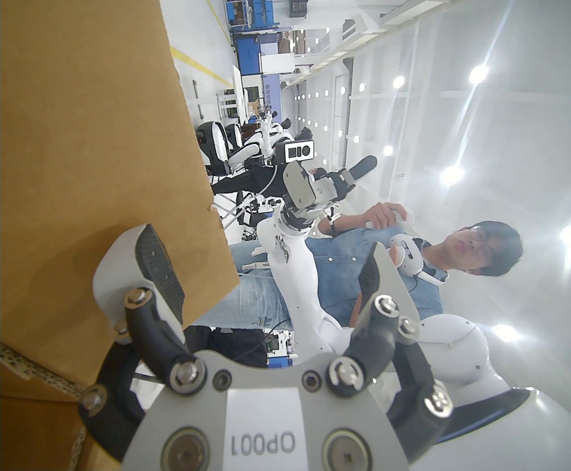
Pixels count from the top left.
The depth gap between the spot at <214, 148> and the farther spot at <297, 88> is 13.3 feet.
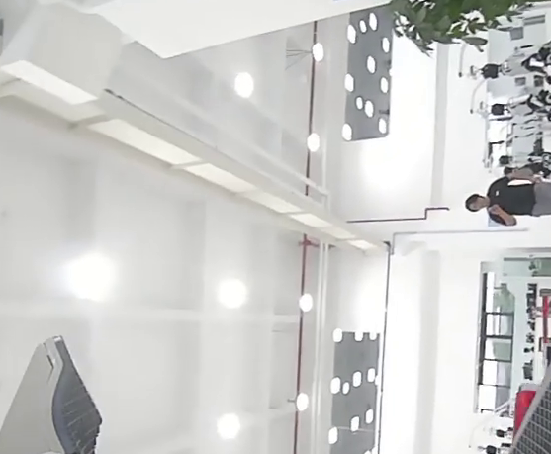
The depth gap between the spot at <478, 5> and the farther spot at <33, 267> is 9.9 feet.
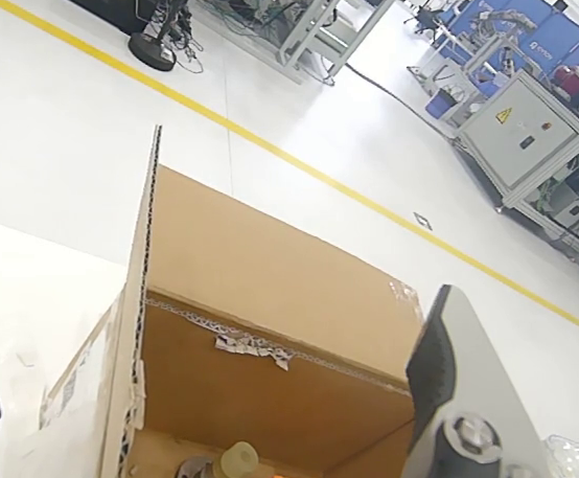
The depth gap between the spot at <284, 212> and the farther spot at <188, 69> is 1.3 feet.
